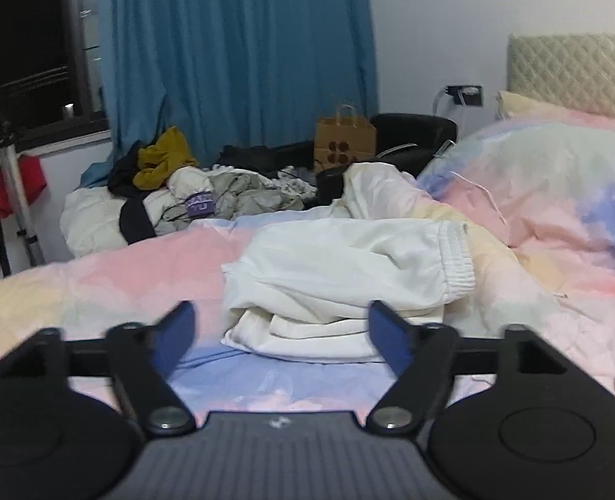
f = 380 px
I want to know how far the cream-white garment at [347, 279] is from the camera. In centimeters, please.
53.2cm.
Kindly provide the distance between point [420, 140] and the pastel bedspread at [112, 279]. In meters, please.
1.587m.
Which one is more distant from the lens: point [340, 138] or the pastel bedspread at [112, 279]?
Point [340, 138].
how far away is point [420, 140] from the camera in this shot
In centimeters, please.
179.9cm.
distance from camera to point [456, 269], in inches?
18.8in.
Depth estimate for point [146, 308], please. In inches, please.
24.0in.
